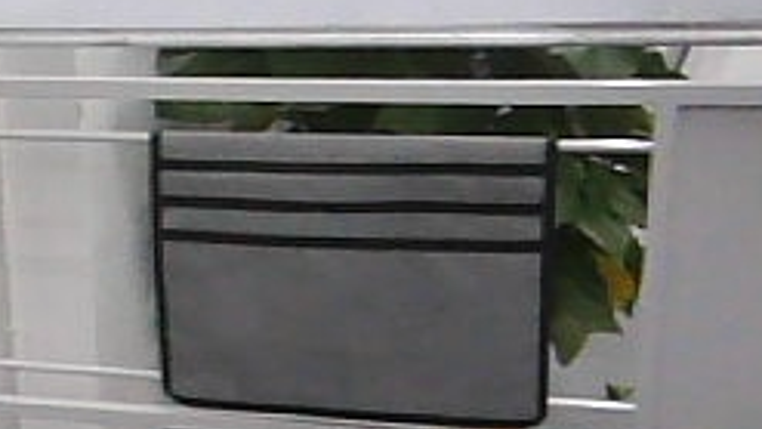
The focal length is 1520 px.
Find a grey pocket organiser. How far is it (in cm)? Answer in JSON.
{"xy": [343, 276], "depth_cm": 149.8}
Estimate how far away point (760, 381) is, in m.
1.435
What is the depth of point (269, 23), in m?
1.456
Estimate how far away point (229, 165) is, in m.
1.500
